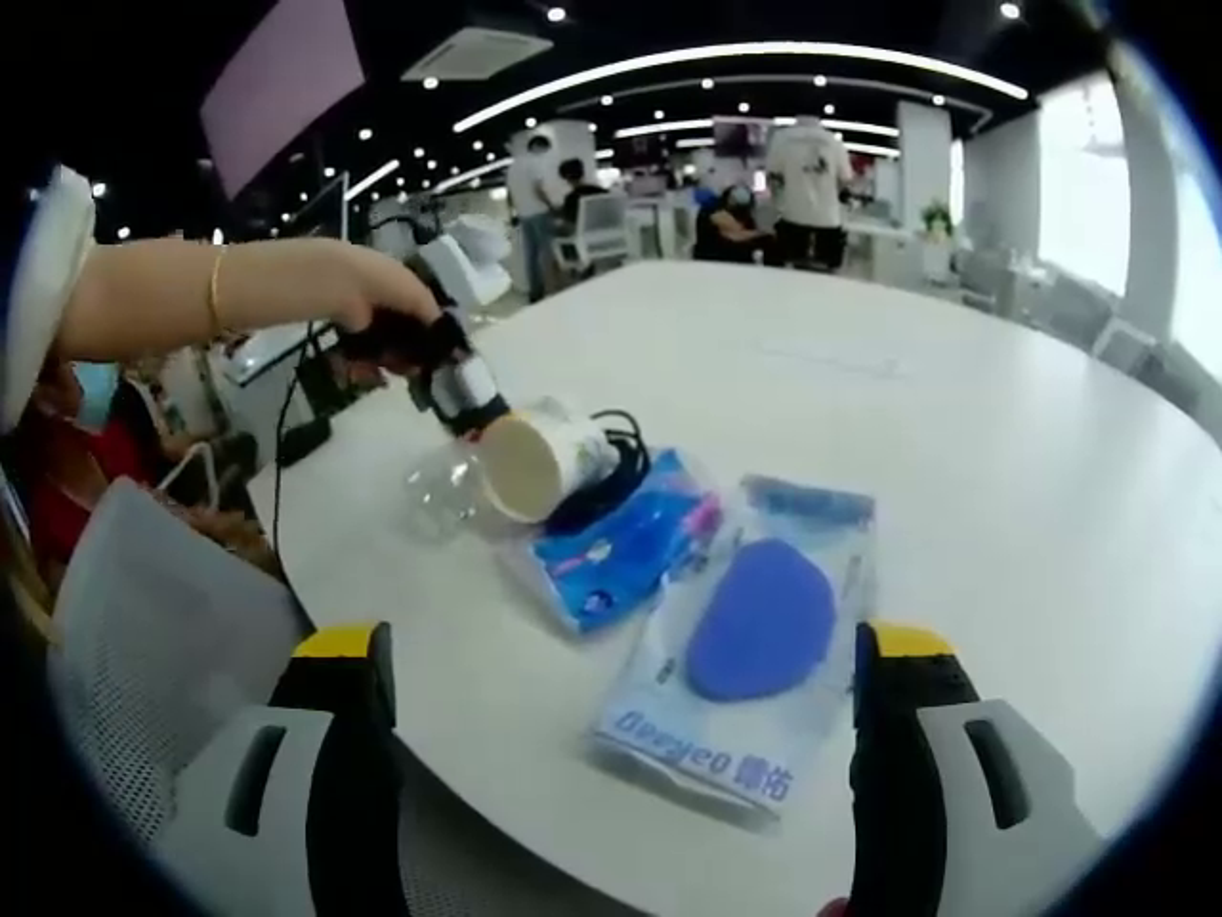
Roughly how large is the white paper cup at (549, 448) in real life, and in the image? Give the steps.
True size ~ 9.1 cm
Endpoints: (487, 493), (590, 420)
Apparent size = sqrt((590 - 487)**2 + (493 - 420)**2) = 126 px
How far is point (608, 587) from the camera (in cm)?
23.6
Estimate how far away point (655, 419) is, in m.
0.401
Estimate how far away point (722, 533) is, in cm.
26.1
